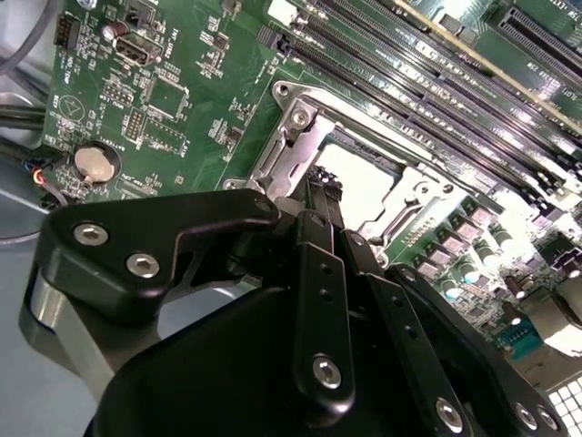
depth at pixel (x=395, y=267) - 0.122 metres
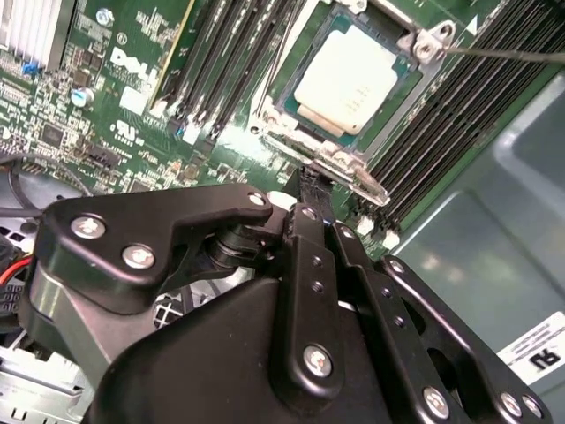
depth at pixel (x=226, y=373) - 0.060 metres
